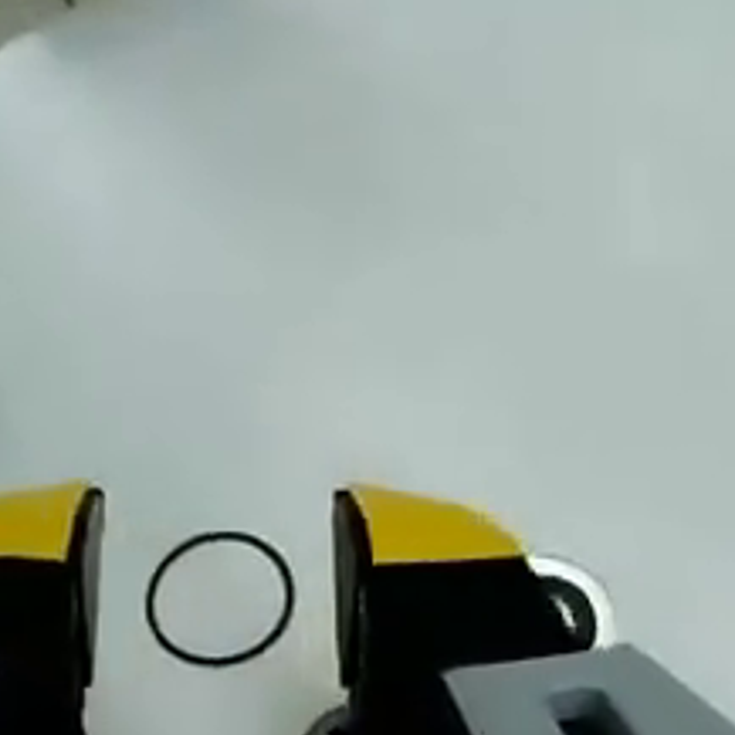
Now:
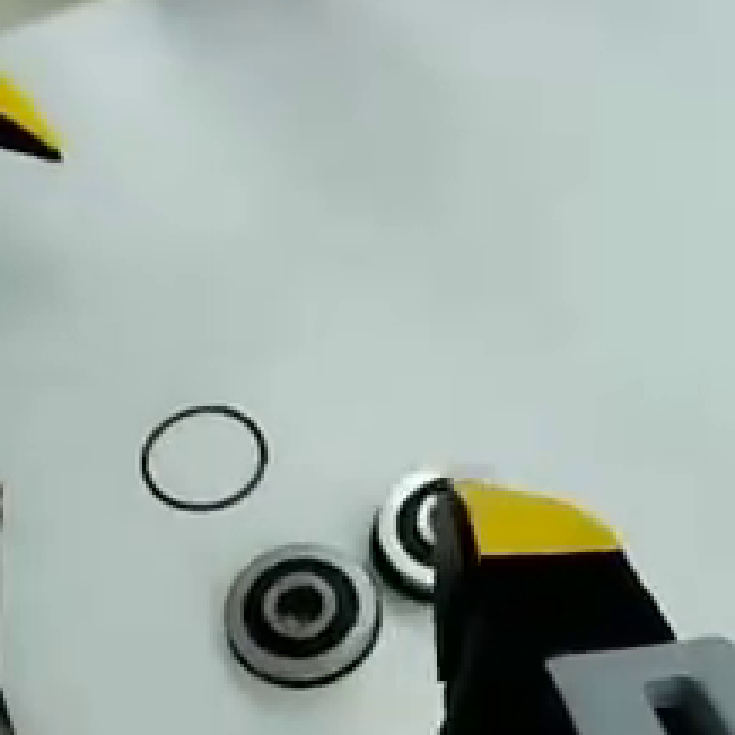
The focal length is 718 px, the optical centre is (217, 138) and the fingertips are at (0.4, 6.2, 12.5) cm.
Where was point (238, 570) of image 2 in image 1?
out of view
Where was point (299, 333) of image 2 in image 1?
[261, 402]
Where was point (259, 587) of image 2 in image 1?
out of view
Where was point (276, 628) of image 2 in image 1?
out of view
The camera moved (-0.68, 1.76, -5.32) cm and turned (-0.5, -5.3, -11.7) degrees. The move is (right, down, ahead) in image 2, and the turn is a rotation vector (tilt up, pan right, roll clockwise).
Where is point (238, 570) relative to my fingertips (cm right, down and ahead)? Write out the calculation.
In image 1: out of view, so can't triangulate
Estimated depth ≈ 18.9 cm
Right of the camera ≈ 0.6 cm
Down from the camera ≈ 13.1 cm
From the fingertips = (right, down, depth) − fingertips = (0.6, 13.1, 18.9) − (0.4, 6.2, 12.5) = (0.2, 6.9, 6.4) cm
If I closed now, would that point be between the fingertips? no
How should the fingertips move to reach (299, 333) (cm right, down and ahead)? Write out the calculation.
In image 1: (261, 402)
Lens distortion: too large to triangulate
Estimated depth ≈ 26.8 cm
Right of the camera ≈ 3.2 cm
Down from the camera ≈ 7.5 cm
From the fingertips = (right, down, depth) − fingertips = (3.2, 7.5, 26.8) − (0.4, 6.2, 12.5) = (2.8, 1.3, 14.3) cm
If I closed now, would that point be between the fingertips? no
